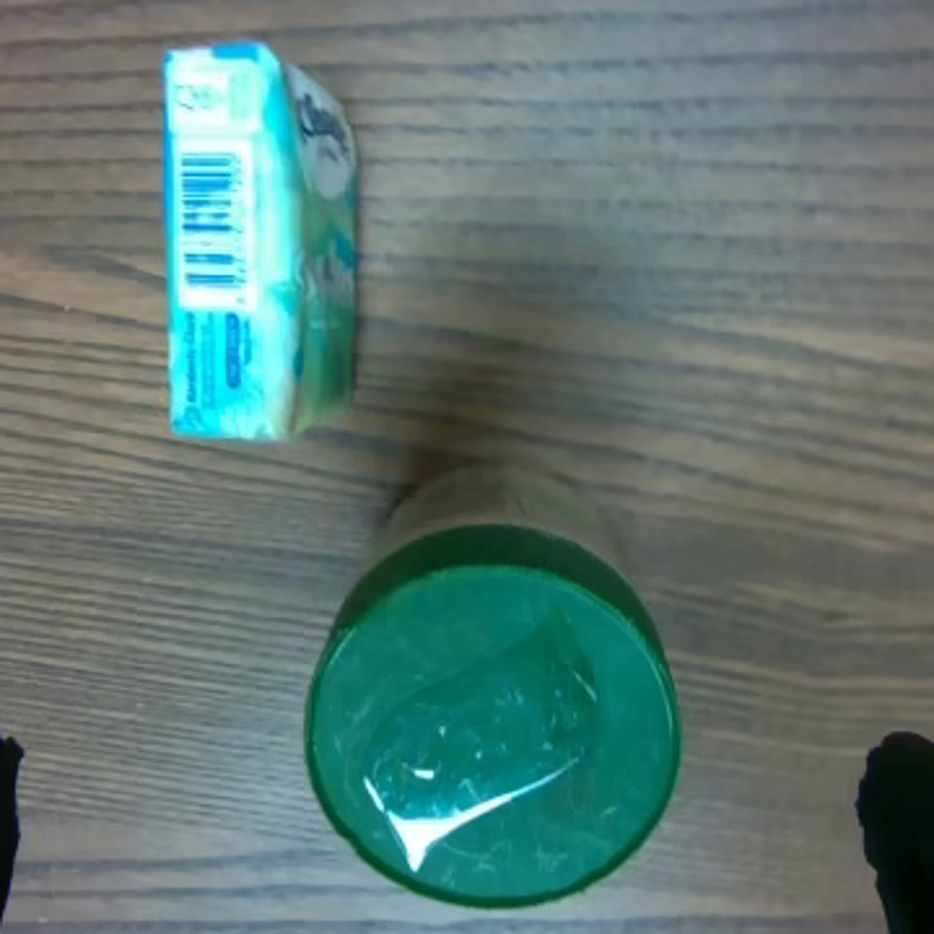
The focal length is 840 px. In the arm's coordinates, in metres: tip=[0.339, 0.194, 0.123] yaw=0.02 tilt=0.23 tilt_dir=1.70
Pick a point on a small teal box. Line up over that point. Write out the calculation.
Small teal box: at (258, 239)
Going straight down, the gripper lands at: (469, 620)
Gap right in the image ≈ -0.042 m
Gap up in the image ≈ 0.062 m
Image right, in the arm's axes = (cos(yaw), sin(yaw)) = (cos(0.02), sin(0.02)) = (1.000, 0.020)
Image up, in the arm's axes = (-sin(yaw), cos(yaw)) = (-0.020, 1.000)
Move = gap right × image right + gap up × image up = -0.042 × (1.000, 0.020) + 0.062 × (-0.020, 1.000) = (-0.043, 0.061) m
Goal = tip + move = (0.339, 0.194) + (-0.043, 0.061) = (0.296, 0.255) m
Length of the move = √((-0.043)² + 0.061²) = 0.075 m
Already lined up (within 0.02 m)? 0.075 ≥ 0.02, so no
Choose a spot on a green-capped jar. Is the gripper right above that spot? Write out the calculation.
Green-capped jar: at (491, 714)
Going straight down, the gripper lands at: (469, 620)
Gap right in the image ≈ 0.004 m
Gap up in the image ≈ -0.017 m
Image right, in the arm's axes = (cos(yaw), sin(yaw)) = (cos(0.02), sin(0.02)) = (1.000, 0.020)
Image up, in the arm's axes = (-sin(yaw), cos(yaw)) = (-0.020, 1.000)
Move = gap right × image right + gap up × image up = 0.004 × (1.000, 0.020) + (-0.017) × (-0.020, 1.000) = (0.004, -0.017) m
Goal = tip + move = (0.339, 0.194) + (0.004, -0.017) = (0.343, 0.177) m
Length of the move = √(0.004² + (-0.017)²) = 0.017 m
Lined up (within 0.02 m)? 0.017 < 0.02, so yes
